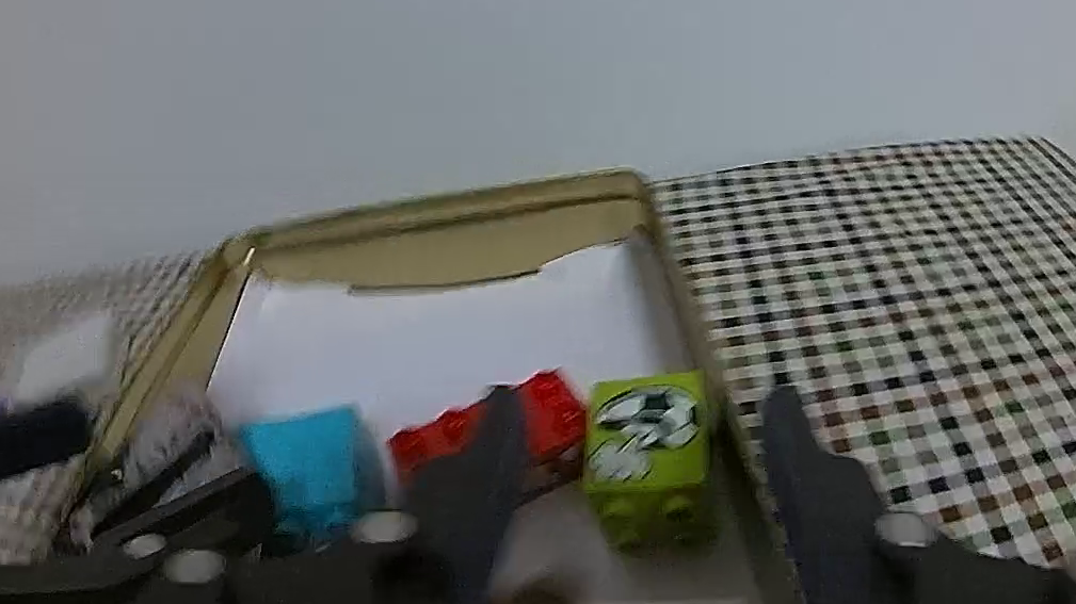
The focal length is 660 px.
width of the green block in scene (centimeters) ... 3.1
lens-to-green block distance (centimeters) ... 16.0
